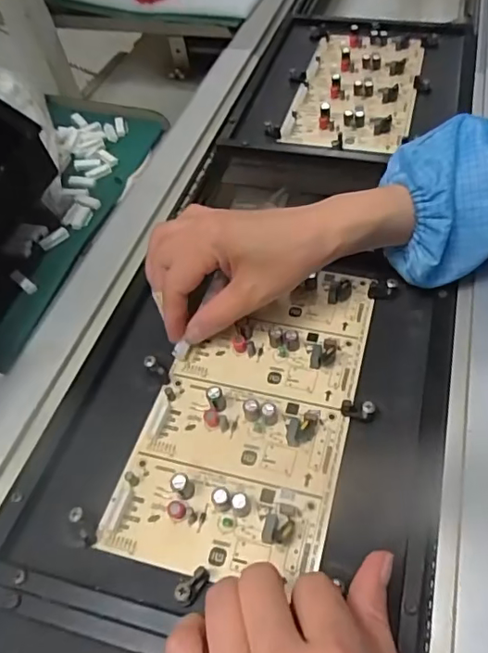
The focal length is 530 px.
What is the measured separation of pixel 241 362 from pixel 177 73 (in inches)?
23.87

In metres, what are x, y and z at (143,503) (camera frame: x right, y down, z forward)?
(-0.056, 0.102, 0.325)

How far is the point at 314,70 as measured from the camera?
584 mm

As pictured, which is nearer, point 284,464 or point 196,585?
point 196,585

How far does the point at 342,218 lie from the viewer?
333 mm

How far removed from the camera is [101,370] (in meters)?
0.376

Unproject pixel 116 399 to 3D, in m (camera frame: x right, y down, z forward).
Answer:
(-0.082, 0.047, 0.366)

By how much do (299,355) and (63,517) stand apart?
17.3cm

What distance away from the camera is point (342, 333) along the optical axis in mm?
374

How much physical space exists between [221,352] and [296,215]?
0.363 ft

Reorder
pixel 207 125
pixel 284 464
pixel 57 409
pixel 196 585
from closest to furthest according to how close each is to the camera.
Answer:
pixel 196 585
pixel 284 464
pixel 57 409
pixel 207 125

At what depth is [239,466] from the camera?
1.079 ft

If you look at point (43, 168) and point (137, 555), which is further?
point (43, 168)

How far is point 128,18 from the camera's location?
2.297 feet

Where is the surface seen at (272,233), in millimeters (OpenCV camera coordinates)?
(20, -59, 327)

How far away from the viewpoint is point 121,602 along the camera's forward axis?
290 mm

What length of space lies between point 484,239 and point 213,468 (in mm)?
229

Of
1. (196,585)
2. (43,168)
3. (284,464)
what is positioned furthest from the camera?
(43,168)

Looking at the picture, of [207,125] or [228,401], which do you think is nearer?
[228,401]

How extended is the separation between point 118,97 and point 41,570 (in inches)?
26.44

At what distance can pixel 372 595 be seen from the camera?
233mm

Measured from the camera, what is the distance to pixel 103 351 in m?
0.385

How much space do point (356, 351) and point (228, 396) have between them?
0.093m
